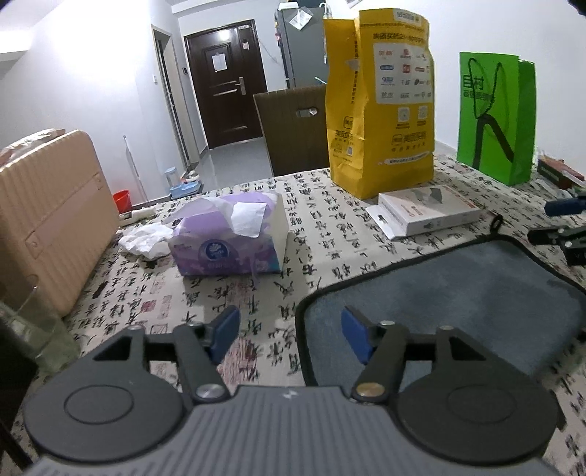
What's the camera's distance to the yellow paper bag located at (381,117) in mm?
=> 355
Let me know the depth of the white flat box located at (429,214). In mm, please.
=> 332
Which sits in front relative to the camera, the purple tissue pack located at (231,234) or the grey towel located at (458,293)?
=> grey towel
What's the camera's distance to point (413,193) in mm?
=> 386
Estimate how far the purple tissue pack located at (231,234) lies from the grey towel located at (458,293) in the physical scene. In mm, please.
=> 242
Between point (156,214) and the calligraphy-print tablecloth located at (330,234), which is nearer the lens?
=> calligraphy-print tablecloth located at (330,234)
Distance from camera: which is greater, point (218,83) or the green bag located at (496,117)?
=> point (218,83)
